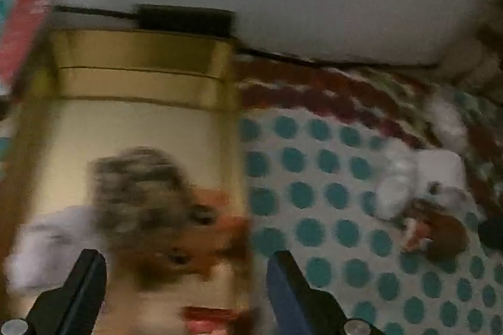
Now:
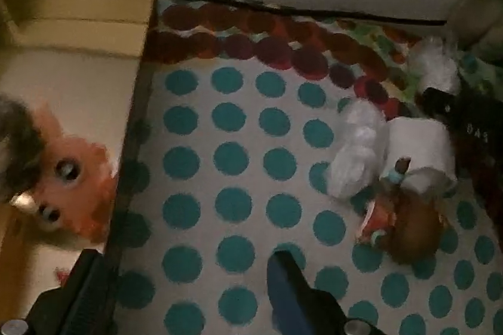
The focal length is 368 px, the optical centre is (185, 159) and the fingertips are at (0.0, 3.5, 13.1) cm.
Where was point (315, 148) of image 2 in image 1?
[361, 181]
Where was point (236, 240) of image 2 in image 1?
[316, 261]
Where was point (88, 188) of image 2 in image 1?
[218, 231]
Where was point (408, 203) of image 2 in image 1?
[438, 217]
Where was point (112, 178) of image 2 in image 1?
[239, 220]
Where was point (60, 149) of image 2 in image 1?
[190, 197]
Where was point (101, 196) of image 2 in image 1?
[233, 237]
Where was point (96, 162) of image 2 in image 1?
[222, 207]
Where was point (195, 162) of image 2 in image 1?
[273, 199]
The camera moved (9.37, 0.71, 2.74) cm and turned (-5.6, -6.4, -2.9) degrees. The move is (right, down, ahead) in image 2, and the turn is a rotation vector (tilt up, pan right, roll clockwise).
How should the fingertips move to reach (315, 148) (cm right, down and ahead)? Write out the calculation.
In image 1: (361, 181)
Lens distortion: too large to triangulate
Estimated depth ≈ 25.6 cm
Right of the camera ≈ 9.5 cm
Down from the camera ≈ -0.7 cm
From the fingertips = (right, down, depth) − fingertips = (9.5, -0.7, 25.6) − (0.0, 3.5, 13.1) = (9.5, -4.2, 12.5) cm
Is that point where the fingertips would close? no
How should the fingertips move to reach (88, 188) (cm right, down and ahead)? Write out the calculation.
In image 1: (218, 231)
Lens distortion: small
Without the rotation = (218, 231) rotated by (5.6, 6.4, 2.9) degrees = (256, 198)
Parallax in x = 256 − 88 = 168 px
Pixels from centre = 256 − 185 = 71 px
Depth = (focal length × move right − pixels from centre × move ahead) ÷ parallax = (368 × 9.37 − 71 × 2.74) ÷ 168 = (3448.16 − 194.54) ÷ 168 = 3253.62 ÷ 168 = 19.4 cm
Right of the camera ≈ -5.3 cm
Down from the camera ≈ 1.6 cm
From the fingertips = (right, down, depth) − fingertips = (-5.3, 1.6, 19.4) − (0.0, 3.5, 13.1) = (-5.3, -1.9, 6.3) cm
Is that point where the fingertips would close? no
